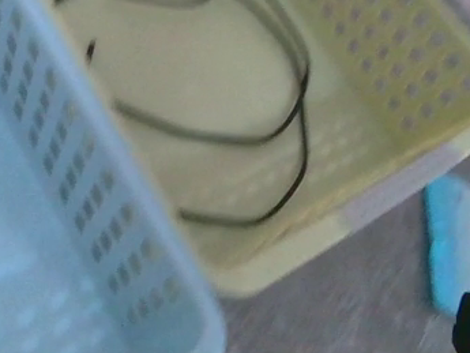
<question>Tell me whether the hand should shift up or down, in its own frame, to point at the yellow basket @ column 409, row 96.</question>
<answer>down</answer>
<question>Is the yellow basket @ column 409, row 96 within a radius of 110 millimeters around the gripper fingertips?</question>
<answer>no</answer>
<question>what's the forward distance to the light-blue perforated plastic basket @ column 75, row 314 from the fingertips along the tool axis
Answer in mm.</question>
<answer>102</answer>
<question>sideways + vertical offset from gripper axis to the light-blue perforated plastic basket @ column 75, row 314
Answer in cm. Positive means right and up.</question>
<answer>[-4.9, -10.4]</answer>
